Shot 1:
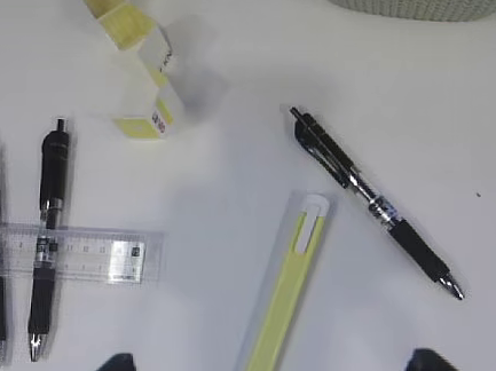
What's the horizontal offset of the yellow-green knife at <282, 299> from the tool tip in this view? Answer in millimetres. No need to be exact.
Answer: right: 12 mm
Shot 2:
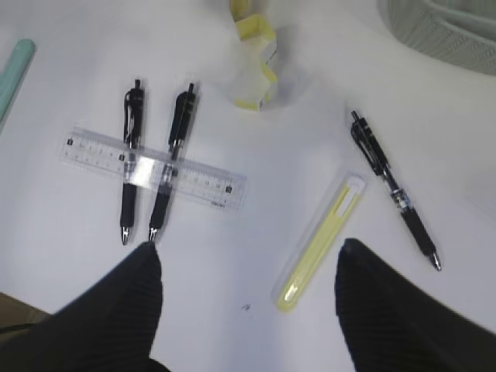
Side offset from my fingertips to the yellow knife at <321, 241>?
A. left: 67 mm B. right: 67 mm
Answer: B.
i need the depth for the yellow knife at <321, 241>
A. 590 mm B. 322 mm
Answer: B.
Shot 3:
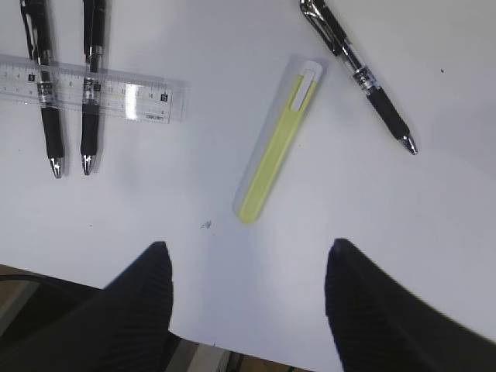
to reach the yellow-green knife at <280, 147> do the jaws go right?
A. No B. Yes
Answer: B.
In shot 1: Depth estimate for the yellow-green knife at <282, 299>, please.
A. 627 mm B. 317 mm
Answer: B.
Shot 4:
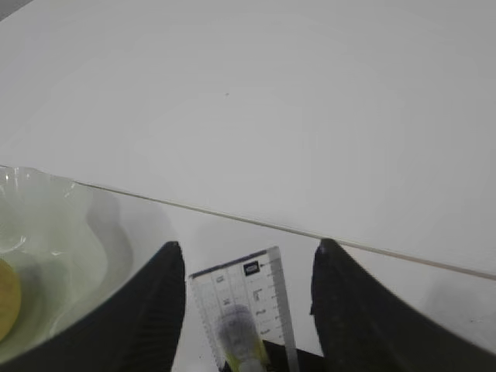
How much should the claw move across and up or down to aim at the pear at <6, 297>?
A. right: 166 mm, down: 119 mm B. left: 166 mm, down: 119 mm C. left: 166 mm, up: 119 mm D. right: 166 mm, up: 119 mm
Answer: B.
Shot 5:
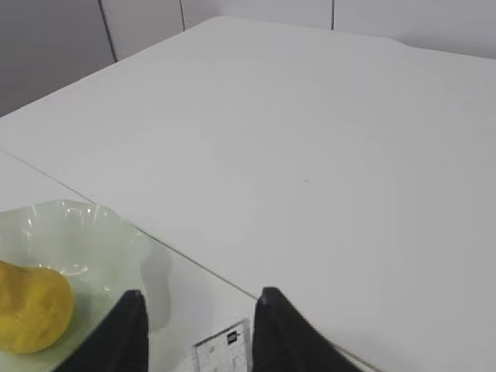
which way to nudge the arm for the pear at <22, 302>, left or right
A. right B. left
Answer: B.
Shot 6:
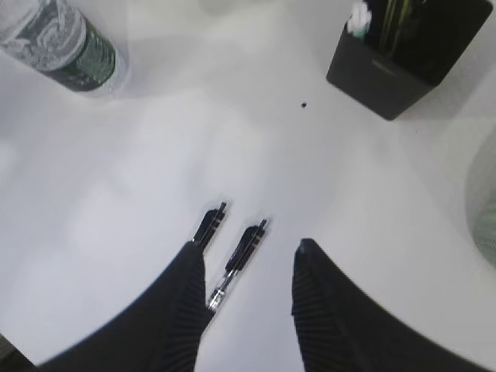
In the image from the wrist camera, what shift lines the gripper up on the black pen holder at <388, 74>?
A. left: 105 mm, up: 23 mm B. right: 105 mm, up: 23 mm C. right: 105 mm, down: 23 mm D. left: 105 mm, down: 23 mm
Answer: B.
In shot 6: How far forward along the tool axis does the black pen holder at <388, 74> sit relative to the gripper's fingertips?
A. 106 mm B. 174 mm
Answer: B.
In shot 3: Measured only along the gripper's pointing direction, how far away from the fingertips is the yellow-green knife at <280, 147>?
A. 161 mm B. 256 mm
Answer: A.
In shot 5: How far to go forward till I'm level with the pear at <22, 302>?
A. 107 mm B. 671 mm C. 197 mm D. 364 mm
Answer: C.
